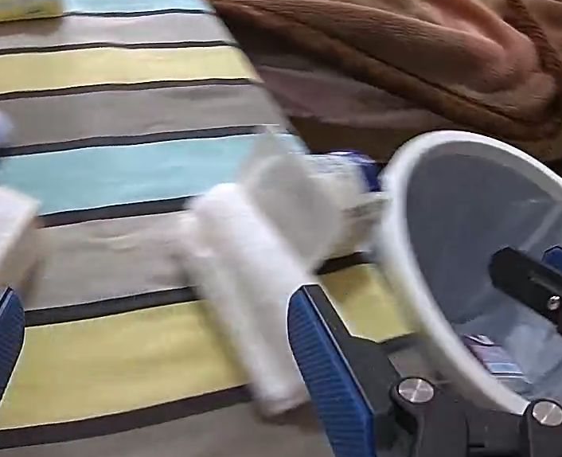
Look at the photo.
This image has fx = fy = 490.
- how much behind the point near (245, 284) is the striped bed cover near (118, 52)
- Something like 11.0 cm.
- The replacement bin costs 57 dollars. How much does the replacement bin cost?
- 57 dollars
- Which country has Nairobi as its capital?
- Kenya
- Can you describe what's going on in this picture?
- Black and blue gripper fingers reach over a striped cloth in yellow, grey, light blue and black. A rolled white item lies on the cloth beside a white bin with something small inside. Brown, soft-looking fabric is bunched up in the background.
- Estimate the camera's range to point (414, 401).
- 8.0 cm from the camera.
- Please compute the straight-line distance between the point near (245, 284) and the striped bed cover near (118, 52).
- 20.7 cm or so.
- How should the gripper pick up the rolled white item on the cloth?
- Close gently around its middle so it isn't crushed or unrolled.
